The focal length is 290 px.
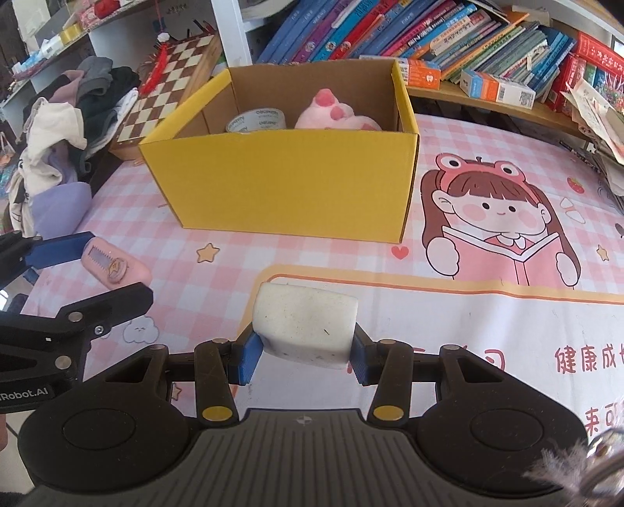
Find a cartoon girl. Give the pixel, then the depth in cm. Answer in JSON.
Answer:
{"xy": [499, 222], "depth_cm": 26.8}

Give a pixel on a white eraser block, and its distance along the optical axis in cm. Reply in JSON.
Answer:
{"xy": [306, 325], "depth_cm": 12.2}

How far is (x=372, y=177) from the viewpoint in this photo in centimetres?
21.1

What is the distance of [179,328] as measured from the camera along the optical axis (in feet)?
0.796

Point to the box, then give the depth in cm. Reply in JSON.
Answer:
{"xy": [284, 187], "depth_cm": 23.7}

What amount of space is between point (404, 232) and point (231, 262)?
0.547ft

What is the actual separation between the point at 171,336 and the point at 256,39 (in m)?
0.532

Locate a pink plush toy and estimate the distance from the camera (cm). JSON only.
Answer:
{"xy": [335, 114], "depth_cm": 29.7}

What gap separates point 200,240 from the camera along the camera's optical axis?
30.3 centimetres

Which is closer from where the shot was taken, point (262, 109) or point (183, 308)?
point (183, 308)

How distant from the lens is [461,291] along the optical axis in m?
0.228

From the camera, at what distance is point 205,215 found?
0.292m

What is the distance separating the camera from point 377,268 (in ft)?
0.836

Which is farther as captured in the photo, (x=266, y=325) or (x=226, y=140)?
(x=226, y=140)

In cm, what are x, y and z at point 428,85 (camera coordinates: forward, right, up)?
(40.6, 21.9, 30.1)

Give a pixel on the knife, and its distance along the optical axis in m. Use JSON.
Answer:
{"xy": [115, 267], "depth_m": 0.139}

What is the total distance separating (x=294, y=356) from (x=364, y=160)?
145 mm

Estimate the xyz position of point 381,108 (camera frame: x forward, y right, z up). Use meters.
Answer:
(0.349, 0.109, 0.207)

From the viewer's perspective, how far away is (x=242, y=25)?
370 mm

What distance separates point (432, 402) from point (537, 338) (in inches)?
4.78

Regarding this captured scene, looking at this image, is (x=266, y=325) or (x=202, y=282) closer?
(x=266, y=325)

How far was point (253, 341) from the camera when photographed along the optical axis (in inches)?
4.62
